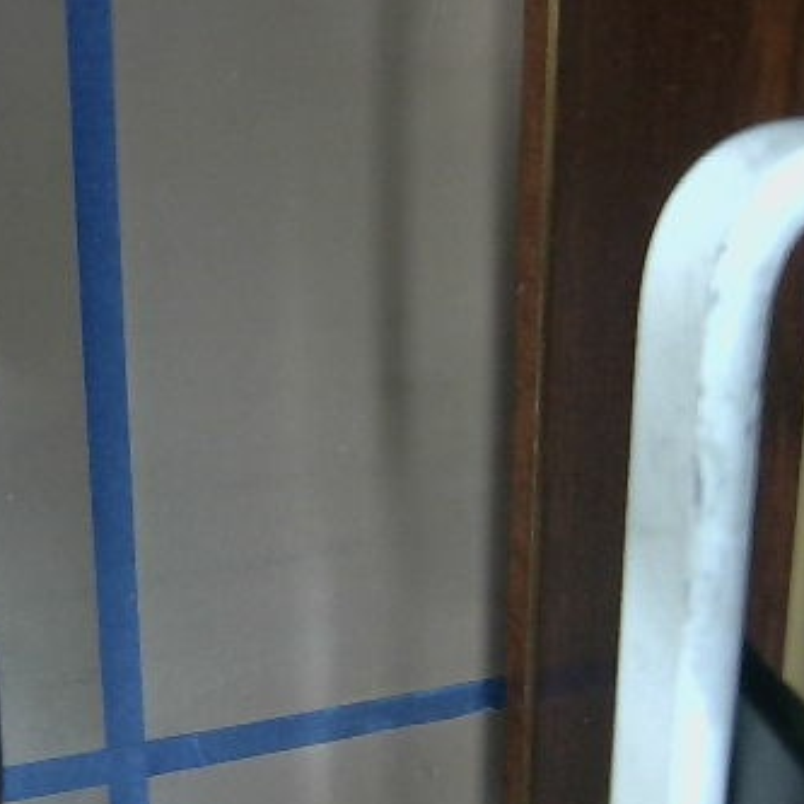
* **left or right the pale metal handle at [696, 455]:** right
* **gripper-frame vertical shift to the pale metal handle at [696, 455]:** 38 mm up
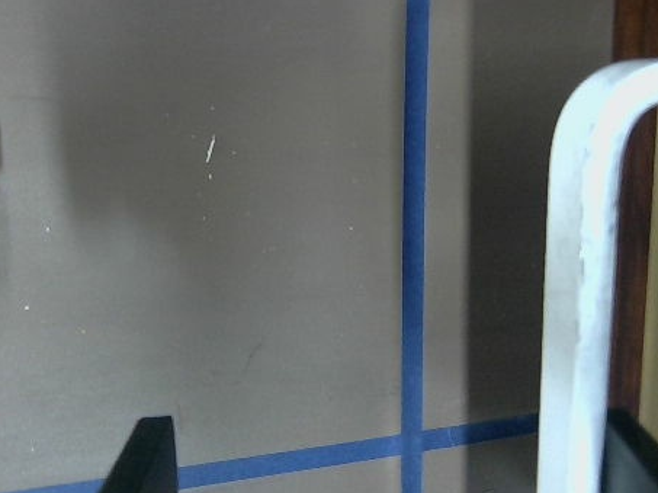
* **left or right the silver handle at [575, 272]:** right
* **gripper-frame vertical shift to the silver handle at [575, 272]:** 45 mm up
